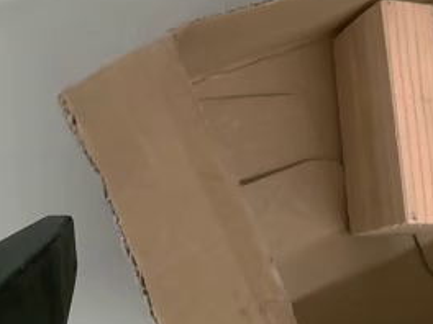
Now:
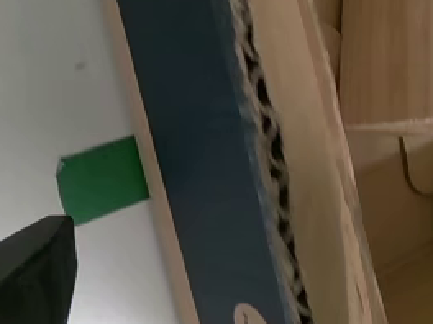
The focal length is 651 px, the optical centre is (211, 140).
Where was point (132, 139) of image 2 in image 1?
hidden
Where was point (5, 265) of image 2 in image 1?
on the gripper
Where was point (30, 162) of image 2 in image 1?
[125, 288]
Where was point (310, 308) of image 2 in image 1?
out of view
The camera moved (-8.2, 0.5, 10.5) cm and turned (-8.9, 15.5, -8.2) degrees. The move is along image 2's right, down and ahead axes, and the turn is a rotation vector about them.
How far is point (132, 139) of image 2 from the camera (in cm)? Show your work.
Same point in image 1: hidden, so can't triangulate
Depth ≈ 24.4 cm
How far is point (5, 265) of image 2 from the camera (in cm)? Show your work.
Same point in image 1: it moves with the camera, so can't triangulate
Depth ≈ 8.4 cm
